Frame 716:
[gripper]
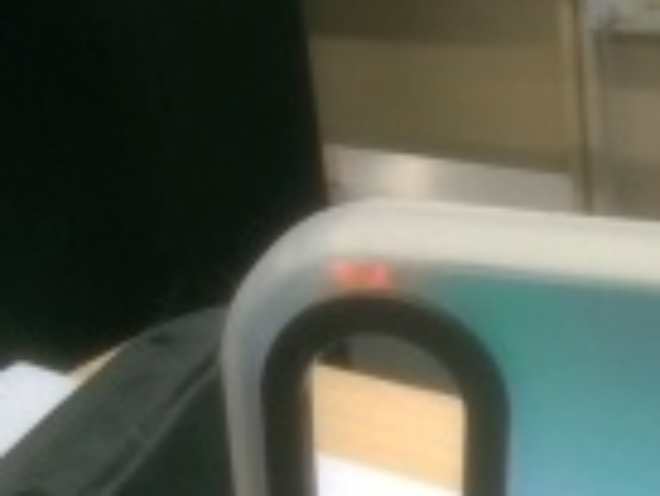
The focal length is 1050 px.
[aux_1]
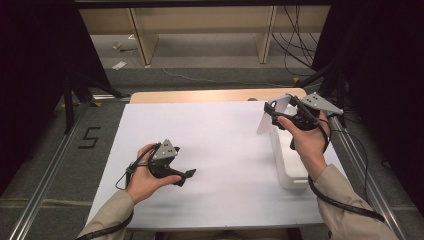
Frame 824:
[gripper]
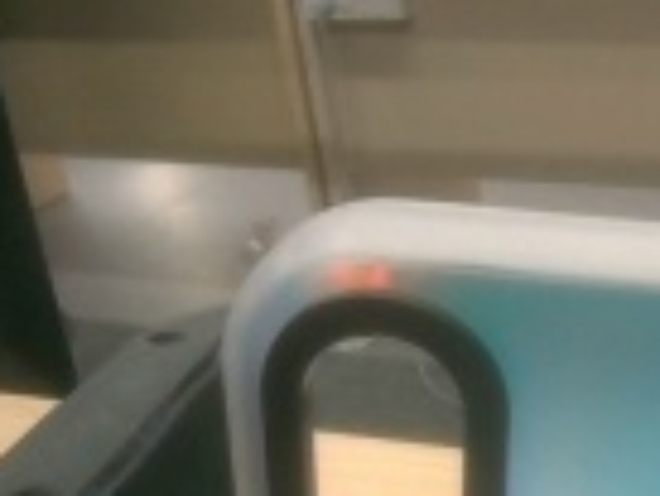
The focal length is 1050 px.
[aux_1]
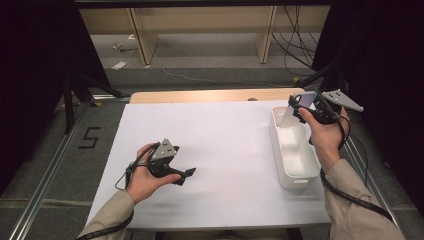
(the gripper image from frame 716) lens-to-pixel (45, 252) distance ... 1.55m
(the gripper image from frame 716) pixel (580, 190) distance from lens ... 1.81m
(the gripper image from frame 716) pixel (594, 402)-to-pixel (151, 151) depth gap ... 1.51m
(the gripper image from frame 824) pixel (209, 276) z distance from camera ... 2.34m
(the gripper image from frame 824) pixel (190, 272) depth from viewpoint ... 2.38m
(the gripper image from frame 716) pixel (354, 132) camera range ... 2.11m
